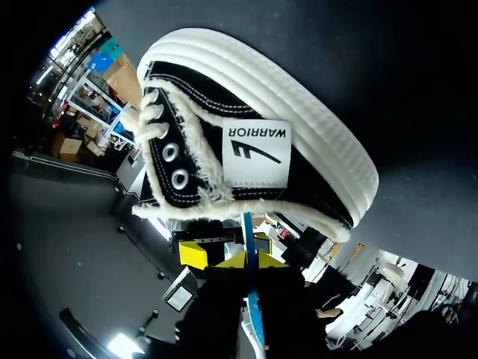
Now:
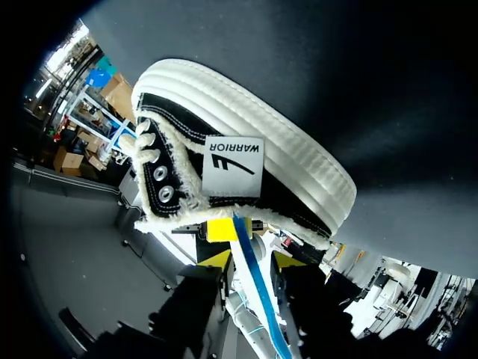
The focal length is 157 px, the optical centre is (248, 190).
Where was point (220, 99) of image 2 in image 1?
[248, 69]
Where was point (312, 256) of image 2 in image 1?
[308, 249]
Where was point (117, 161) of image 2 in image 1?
[116, 146]
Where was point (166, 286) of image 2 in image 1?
[160, 274]
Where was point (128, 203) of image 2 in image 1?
[125, 189]
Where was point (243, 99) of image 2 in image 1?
[273, 72]
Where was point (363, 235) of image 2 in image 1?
[374, 230]
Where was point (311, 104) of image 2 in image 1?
[354, 85]
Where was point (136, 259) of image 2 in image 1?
[131, 246]
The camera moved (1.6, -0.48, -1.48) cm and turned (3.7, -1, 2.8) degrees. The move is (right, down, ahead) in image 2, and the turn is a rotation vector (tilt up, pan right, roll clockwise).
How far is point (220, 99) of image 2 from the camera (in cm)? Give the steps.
Match in image 1: (248, 69)
Lens distortion: too large to triangulate
Depth ≈ 8.9 cm
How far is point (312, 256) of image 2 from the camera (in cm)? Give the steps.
Match in image 1: (308, 249)
Lens distortion: too large to triangulate
Depth ≈ 187.2 cm
